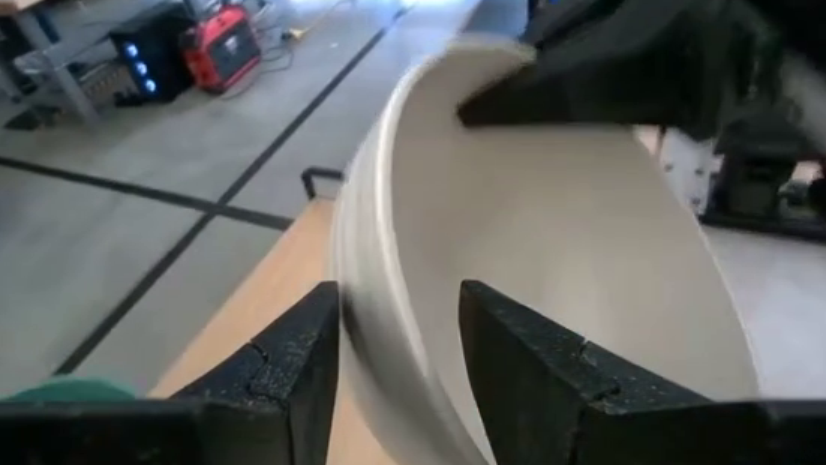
the white bowl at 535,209 left/right of gripper - Right
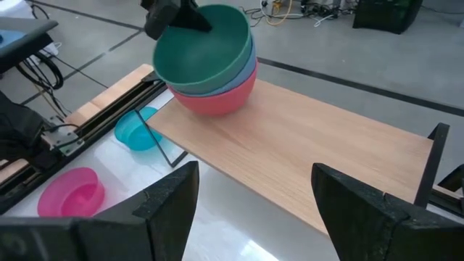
the red bowl at 214,105 left/right of gripper - Left
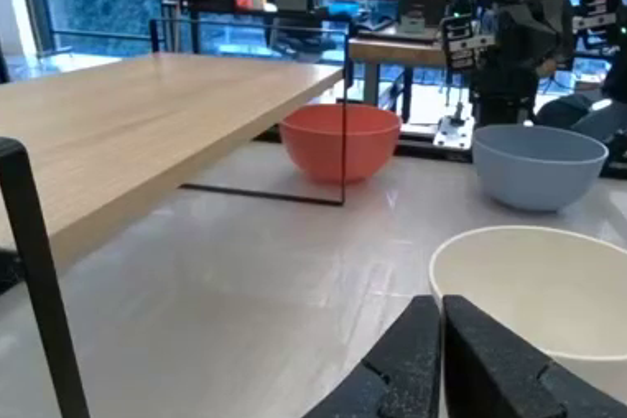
the black frame rail at 25,264 left/right of gripper - Left
